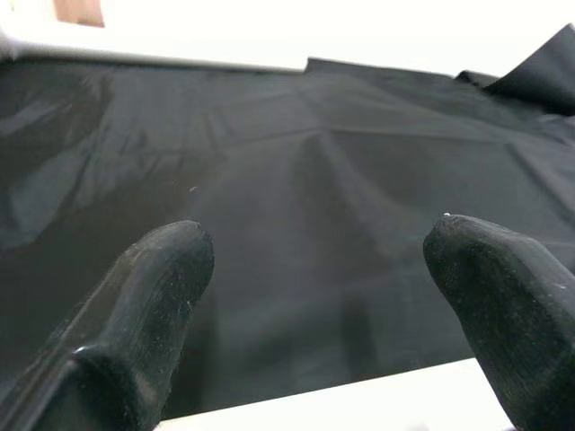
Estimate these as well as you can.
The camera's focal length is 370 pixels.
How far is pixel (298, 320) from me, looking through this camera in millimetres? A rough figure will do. Maybe 180mm.
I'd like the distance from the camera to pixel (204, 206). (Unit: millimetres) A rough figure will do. It's about 242mm away.
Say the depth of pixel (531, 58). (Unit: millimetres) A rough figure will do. Estimated at 568mm.
